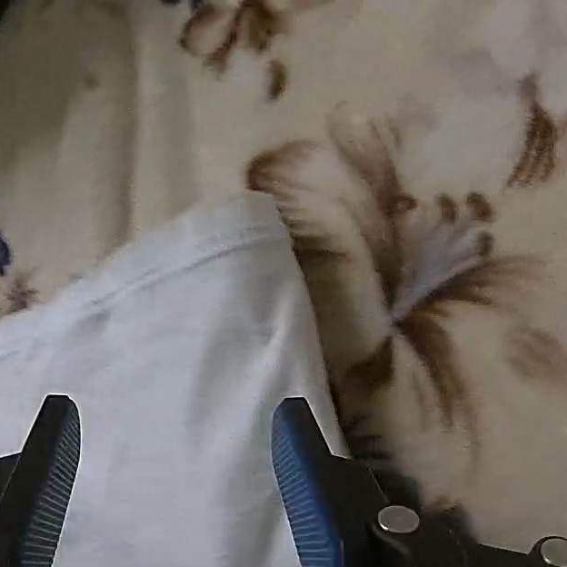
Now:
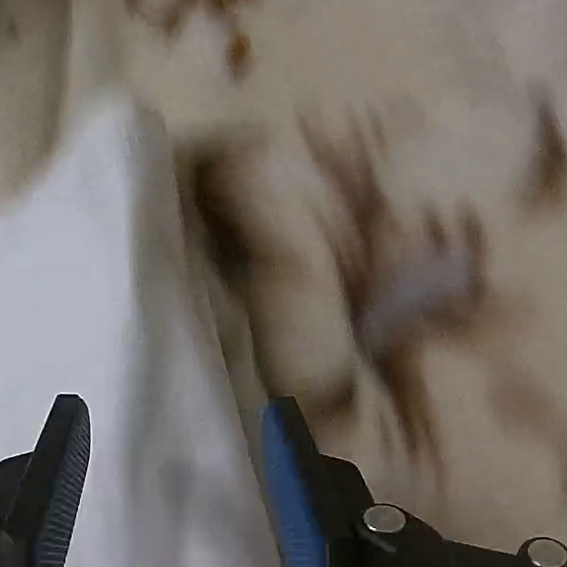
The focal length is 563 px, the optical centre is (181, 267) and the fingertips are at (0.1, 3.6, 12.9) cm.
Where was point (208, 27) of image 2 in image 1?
[250, 61]
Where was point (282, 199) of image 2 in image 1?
[320, 196]
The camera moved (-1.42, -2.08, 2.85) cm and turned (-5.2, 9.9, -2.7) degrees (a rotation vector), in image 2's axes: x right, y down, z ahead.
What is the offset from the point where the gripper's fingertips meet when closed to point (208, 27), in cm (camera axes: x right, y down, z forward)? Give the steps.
Same point in image 1: (250, 61)
Lens distortion: too large to triangulate
Depth by eye ≈ 18.2 cm
Right of the camera ≈ 0.9 cm
Down from the camera ≈ -8.3 cm
From the fingertips = (right, down, depth) − fingertips = (0.9, -8.3, 18.2) − (0.1, 3.6, 12.9) = (0.8, -11.9, 5.3) cm
Would closing now pinch that exact spot? no
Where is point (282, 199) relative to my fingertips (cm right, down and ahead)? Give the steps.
Same point in image 1: (320, 196)
Lens distortion: small
With the camera's turn undone = (320, 196) rotated by (5.2, -9.9, 2.7) degrees = (226, 150)
Parallax in x = 226 − 282 = -56 px
Pixels from centre = 226 − 181 = 45 px
Depth = (focal length × move right − pixels from centre × move ahead) / parallax = (563 × (-1.42) − 45 × 2.85) / (-56) = (-799.46 − 128.25) / (-56) = -927.71 / (-56) = 16.6 cm
Right of the camera = (x − centre x) × depth / focal length = (282 − 181) × 16.6 / 563 = 3.0 cm
Down from the camera = (y − centre y) × depth / focal length = (199 − 267) × 16.6 / 563 = -2.0 cm
From the fingertips = (right, down, depth) − fingertips = (3.0, -2.0, 16.6) − (0.1, 3.6, 12.9) = (2.9, -5.6, 3.7) cm
Would closing now pinch that exact spot? no
